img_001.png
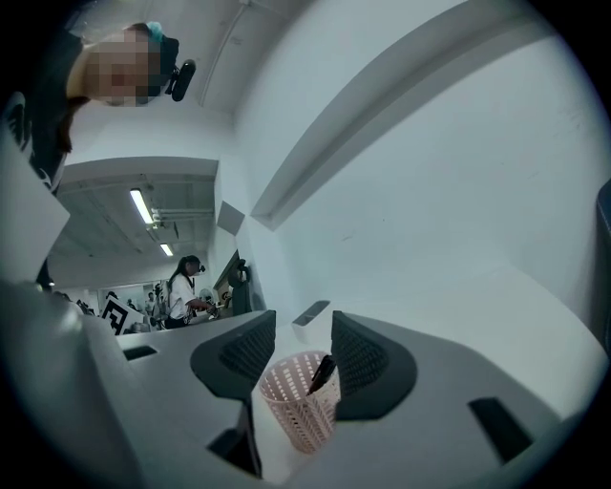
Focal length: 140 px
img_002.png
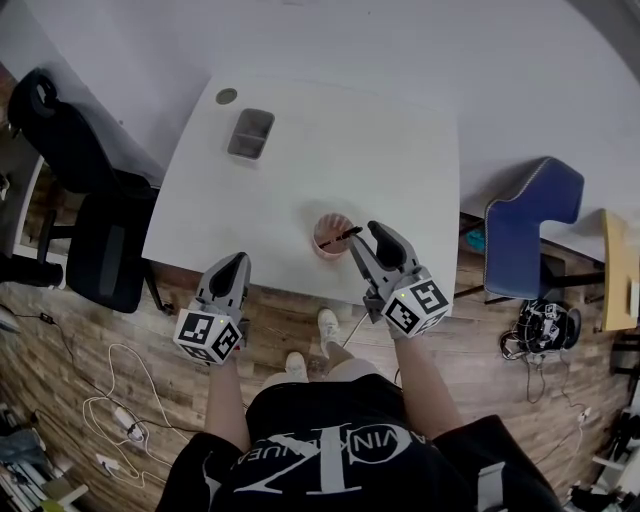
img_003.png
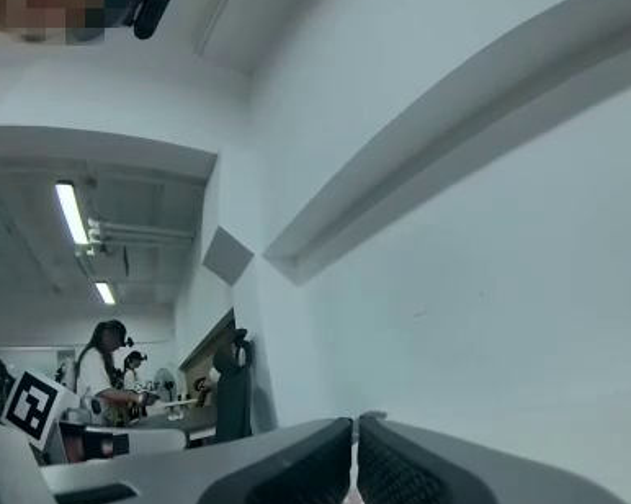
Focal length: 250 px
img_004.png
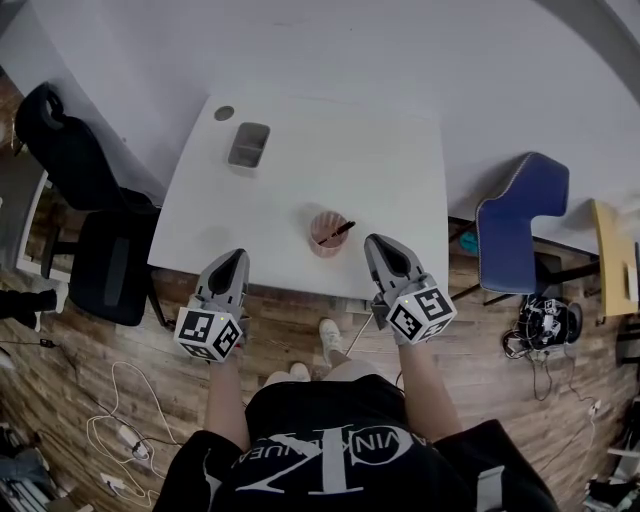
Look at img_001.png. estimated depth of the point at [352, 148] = 52.8 centimetres
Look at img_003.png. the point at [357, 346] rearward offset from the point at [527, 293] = 40.1 centimetres
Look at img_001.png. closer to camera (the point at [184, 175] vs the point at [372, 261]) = the point at [372, 261]
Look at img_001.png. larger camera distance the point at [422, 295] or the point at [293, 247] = the point at [293, 247]
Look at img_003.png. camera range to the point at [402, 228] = 69.0 centimetres
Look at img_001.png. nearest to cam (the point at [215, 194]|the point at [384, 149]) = the point at [384, 149]
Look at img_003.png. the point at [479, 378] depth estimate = 44.1 centimetres
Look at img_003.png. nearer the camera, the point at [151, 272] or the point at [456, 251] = the point at [456, 251]
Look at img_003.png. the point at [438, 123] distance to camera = 56.8 centimetres
